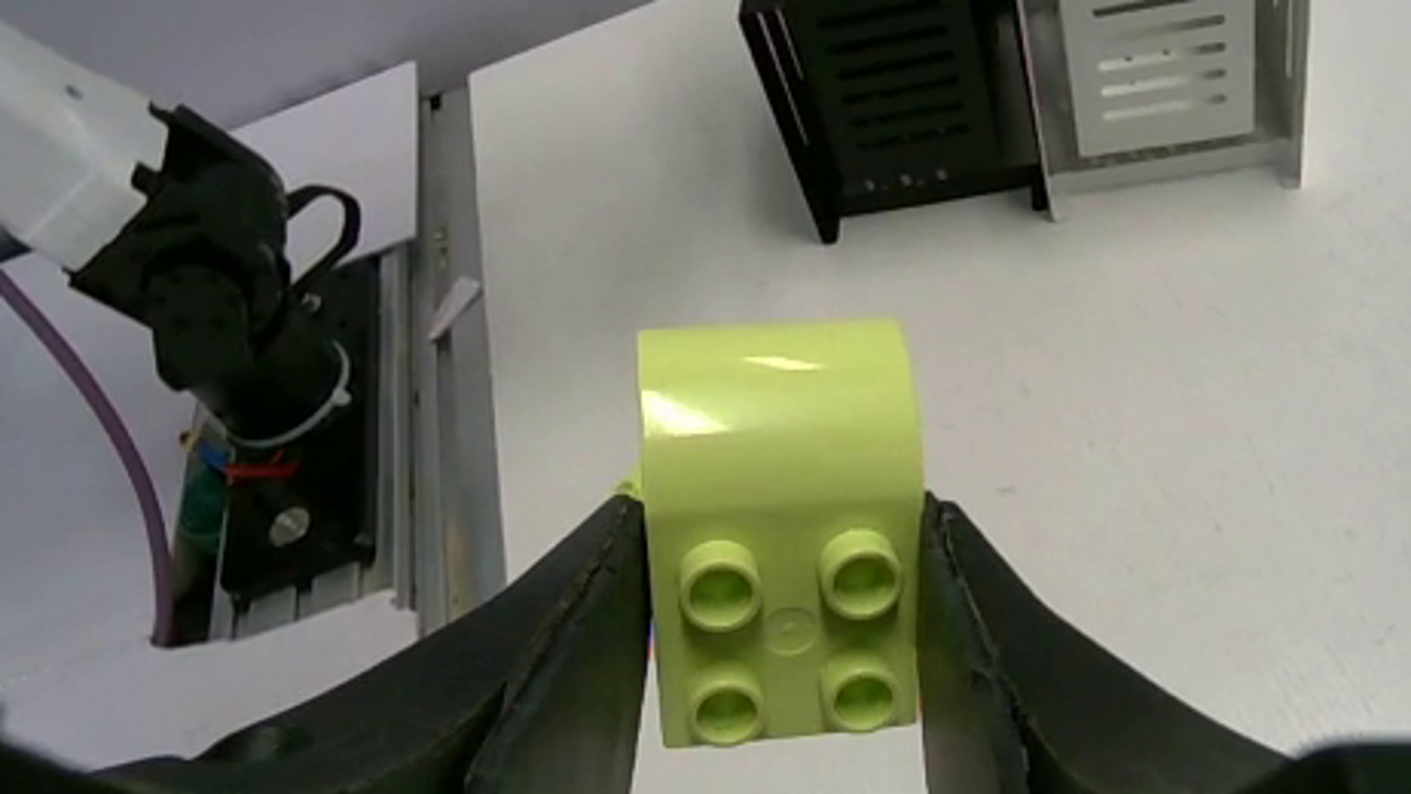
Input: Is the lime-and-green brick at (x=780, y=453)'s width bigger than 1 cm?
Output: yes
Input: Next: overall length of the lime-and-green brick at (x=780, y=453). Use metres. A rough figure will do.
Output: I'd say 0.05 m.
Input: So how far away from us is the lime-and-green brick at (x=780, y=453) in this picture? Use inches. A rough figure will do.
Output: Looks like 5 in.
